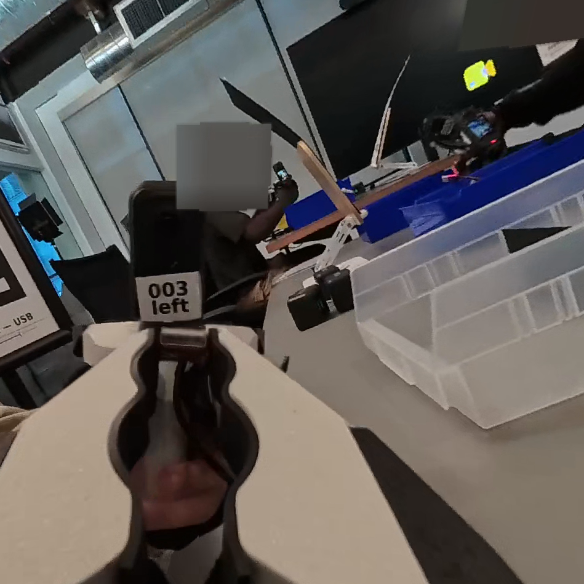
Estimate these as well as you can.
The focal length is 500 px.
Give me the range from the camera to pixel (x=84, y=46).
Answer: 4.5 metres.
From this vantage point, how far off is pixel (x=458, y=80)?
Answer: 3.9 metres.
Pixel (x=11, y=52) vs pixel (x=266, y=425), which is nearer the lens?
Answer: Pixel (x=266, y=425).
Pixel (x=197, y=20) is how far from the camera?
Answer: 5.1 metres.
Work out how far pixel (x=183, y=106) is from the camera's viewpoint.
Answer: 5.3 metres.
